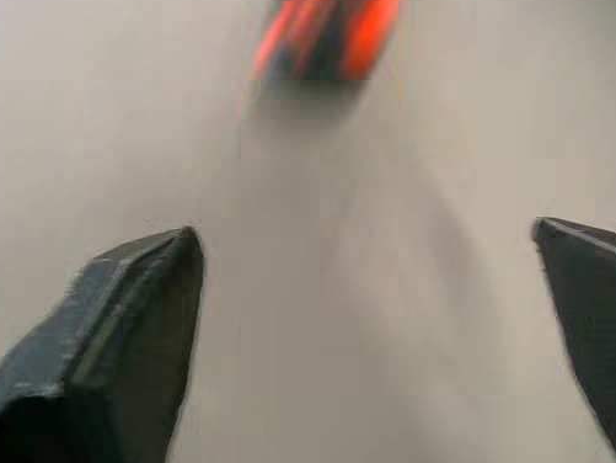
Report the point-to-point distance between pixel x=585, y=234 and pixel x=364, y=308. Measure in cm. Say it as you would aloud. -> seven centimetres
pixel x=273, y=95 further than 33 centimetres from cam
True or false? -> false
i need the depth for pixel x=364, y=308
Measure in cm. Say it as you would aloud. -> fourteen centimetres
